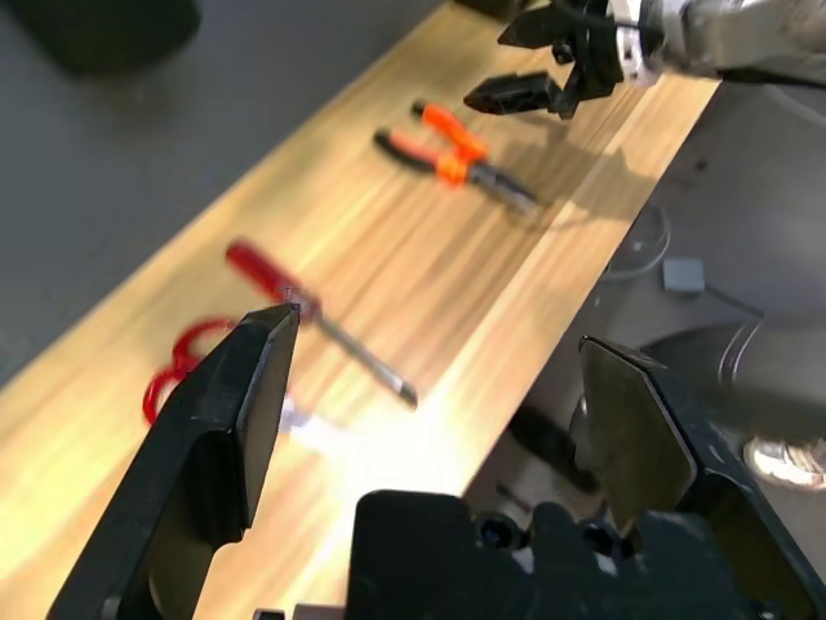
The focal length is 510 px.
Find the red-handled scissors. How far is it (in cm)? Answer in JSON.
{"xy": [187, 355], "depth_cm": 34.7}
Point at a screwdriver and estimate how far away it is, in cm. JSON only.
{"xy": [274, 280], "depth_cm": 37.1}
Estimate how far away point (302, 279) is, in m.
0.382
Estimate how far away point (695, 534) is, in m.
0.065
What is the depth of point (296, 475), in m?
0.314
